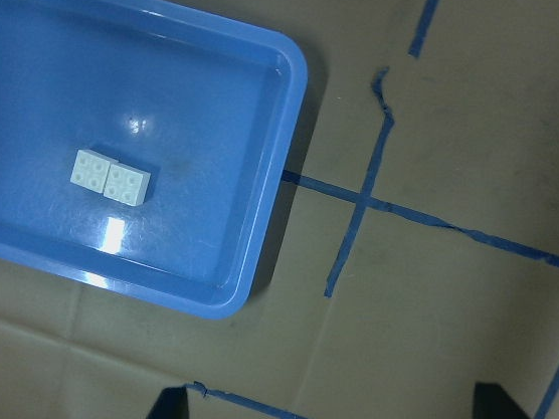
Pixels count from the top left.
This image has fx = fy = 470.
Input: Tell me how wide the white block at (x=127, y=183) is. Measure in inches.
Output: ~1.4 in.
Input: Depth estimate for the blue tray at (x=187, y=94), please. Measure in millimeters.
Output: ~439 mm.
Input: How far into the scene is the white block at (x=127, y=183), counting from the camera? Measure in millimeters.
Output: ~440 mm.
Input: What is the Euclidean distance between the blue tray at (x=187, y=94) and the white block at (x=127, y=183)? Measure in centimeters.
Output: ~10.1 cm.
